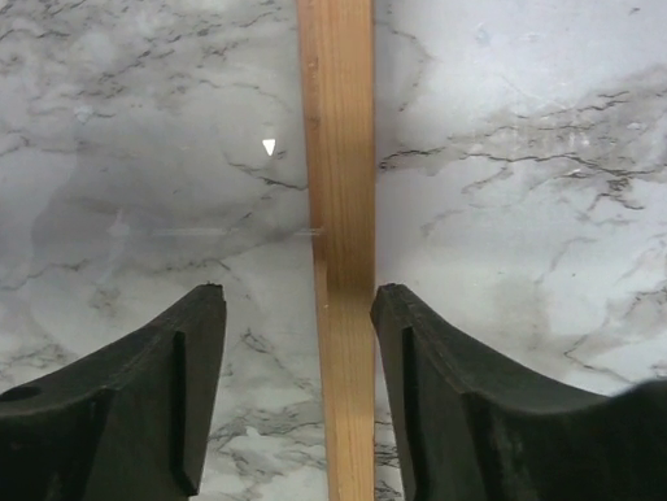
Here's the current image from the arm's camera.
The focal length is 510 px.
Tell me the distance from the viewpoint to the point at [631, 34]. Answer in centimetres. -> About 13.5 centimetres.
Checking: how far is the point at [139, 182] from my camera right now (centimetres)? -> About 17.2 centimetres.
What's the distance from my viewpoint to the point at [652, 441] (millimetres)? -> About 36 millimetres.
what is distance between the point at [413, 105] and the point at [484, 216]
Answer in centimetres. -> About 4.3 centimetres.
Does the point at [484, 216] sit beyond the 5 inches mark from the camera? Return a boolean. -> True
